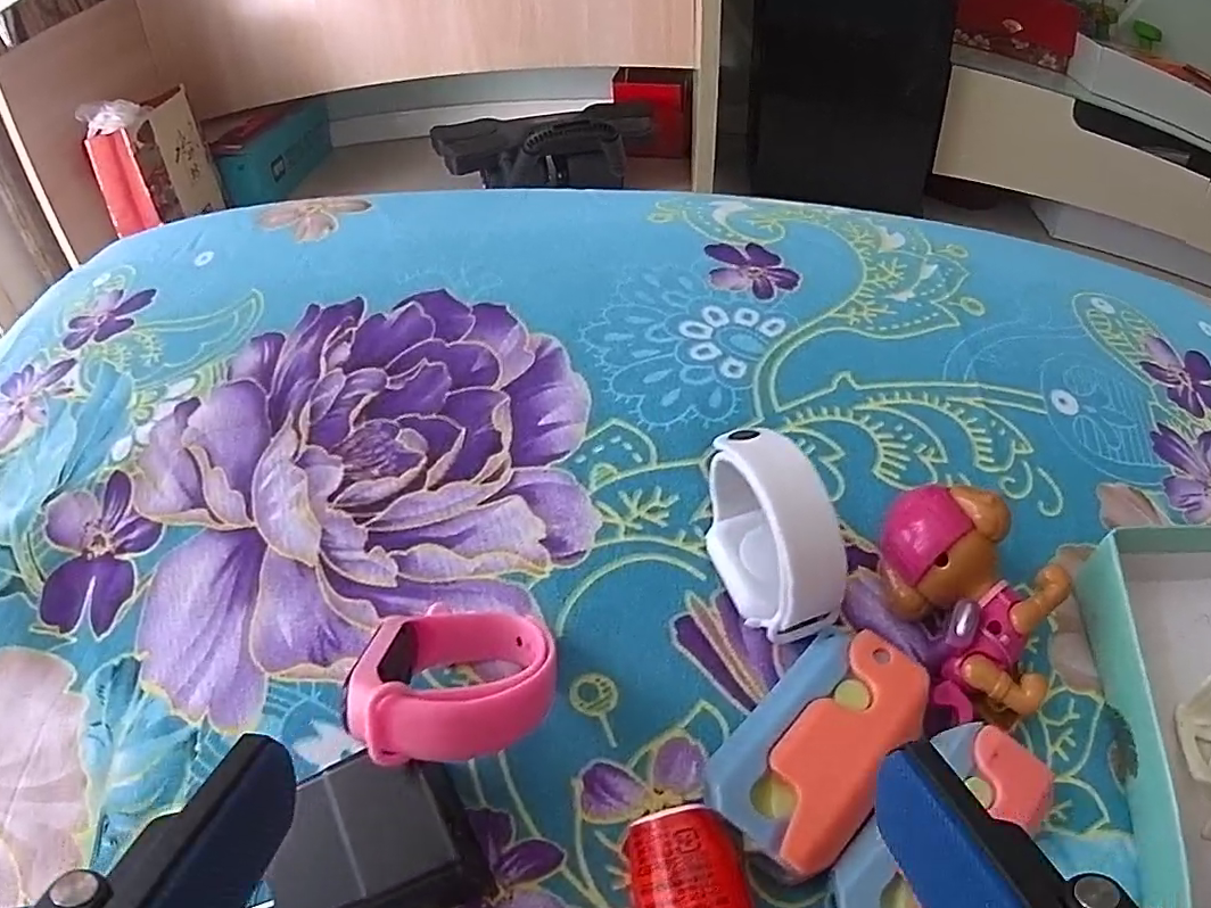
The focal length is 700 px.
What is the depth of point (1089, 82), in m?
0.864
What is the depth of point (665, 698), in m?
0.197
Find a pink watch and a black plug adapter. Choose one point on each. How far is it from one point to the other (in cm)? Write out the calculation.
Pink watch: at (398, 721), depth ≈ 15.0 cm
Black plug adapter: at (380, 845), depth ≈ 14.6 cm
Difference across the image ≈ 3.1 cm
Depth difference = 15.0 − 14.6 = 0.4 cm
Straight-line distance = √(difference across the image² + depth difference²) = √(3.1² + 0.4²) = 3.1 cm
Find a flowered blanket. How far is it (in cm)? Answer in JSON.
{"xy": [247, 439], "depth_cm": 26.5}
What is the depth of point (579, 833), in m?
0.173
